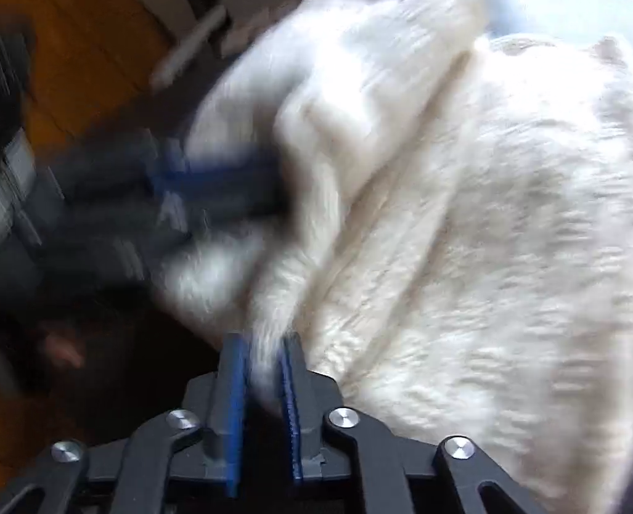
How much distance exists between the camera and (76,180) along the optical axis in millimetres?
145

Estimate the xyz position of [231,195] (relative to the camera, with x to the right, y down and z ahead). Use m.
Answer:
(-0.031, -0.023, 0.134)

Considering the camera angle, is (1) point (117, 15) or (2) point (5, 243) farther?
(1) point (117, 15)

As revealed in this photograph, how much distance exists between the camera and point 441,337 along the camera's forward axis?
12.1cm

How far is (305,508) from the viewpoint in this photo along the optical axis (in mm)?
144

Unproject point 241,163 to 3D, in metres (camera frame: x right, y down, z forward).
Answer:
(-0.032, -0.041, 0.162)

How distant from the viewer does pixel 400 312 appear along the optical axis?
0.126m

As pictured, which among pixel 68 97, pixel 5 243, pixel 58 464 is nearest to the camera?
pixel 58 464

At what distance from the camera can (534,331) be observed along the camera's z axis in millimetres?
109

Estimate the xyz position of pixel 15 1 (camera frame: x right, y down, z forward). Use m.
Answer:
(-1.099, -0.995, 0.847)

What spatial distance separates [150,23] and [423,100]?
182.1 cm

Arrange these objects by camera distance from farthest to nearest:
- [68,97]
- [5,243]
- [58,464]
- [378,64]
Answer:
[68,97] → [378,64] → [5,243] → [58,464]

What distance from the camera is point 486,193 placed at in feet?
0.441

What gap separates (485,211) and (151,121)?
625mm

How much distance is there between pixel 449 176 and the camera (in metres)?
0.137

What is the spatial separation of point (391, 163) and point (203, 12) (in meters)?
1.395

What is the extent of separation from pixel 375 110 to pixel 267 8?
3.512 ft

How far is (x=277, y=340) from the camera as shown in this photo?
112 mm

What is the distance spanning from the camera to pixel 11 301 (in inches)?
3.35

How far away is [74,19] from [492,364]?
1.730m

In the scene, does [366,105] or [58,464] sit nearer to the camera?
[58,464]

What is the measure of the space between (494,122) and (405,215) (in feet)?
0.200

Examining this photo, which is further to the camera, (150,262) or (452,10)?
(452,10)
